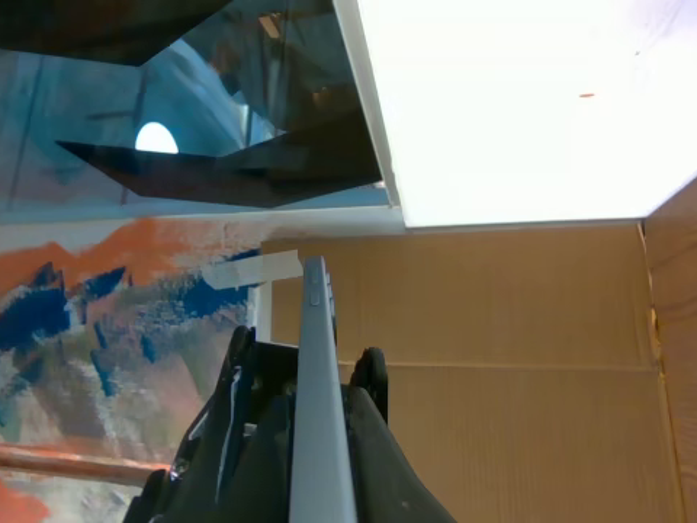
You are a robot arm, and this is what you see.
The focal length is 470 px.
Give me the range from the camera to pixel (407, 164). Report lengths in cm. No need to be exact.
I'd estimate 61 cm.
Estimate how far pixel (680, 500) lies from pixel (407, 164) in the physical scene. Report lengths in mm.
About 556 mm.
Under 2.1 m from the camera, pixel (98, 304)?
yes
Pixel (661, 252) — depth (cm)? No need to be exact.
Roughly 68 cm.
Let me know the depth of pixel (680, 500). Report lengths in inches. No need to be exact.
Close to 25 in.
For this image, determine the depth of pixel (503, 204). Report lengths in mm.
The depth is 716 mm.
